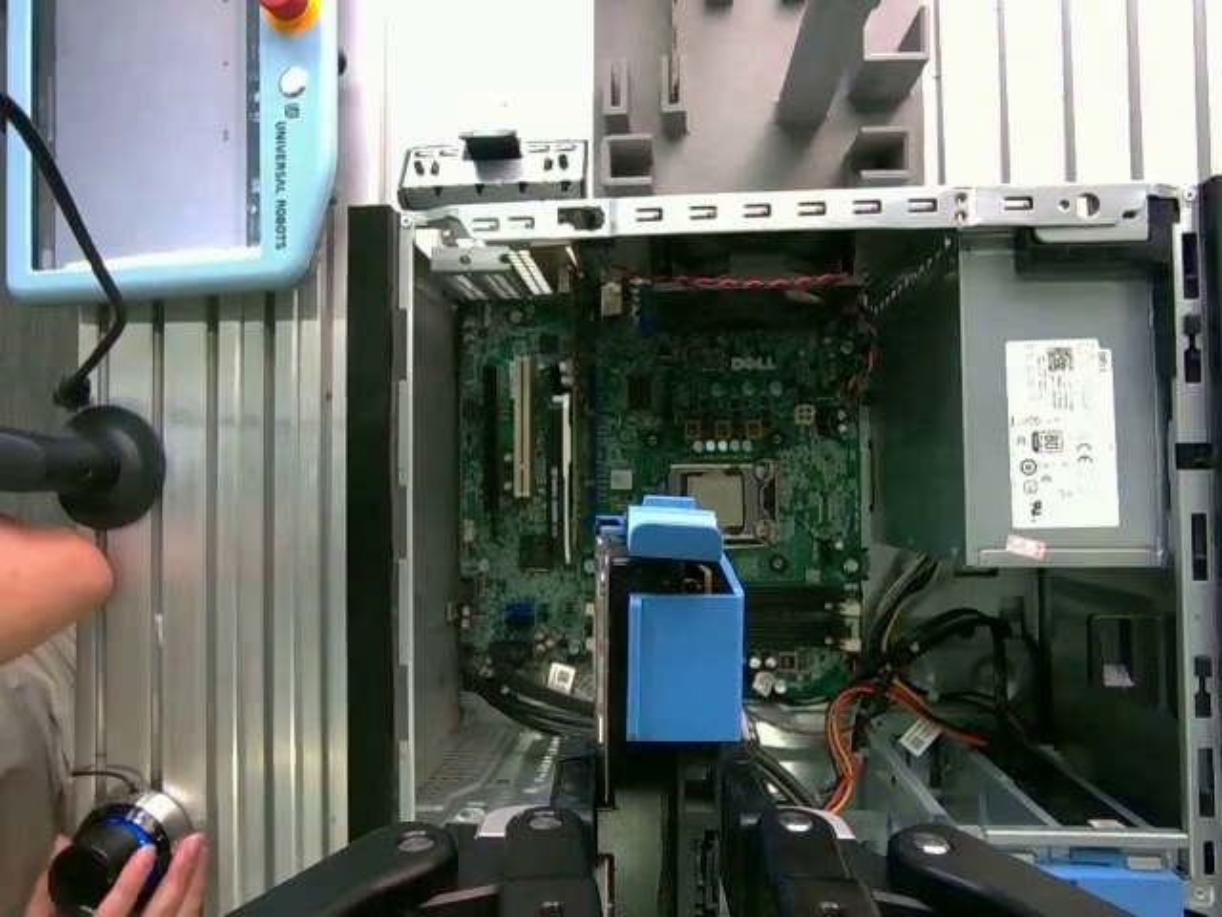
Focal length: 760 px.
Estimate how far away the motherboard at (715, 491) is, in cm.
46.3
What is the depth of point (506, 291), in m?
0.43
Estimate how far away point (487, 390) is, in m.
0.46
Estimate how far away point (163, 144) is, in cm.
48.2
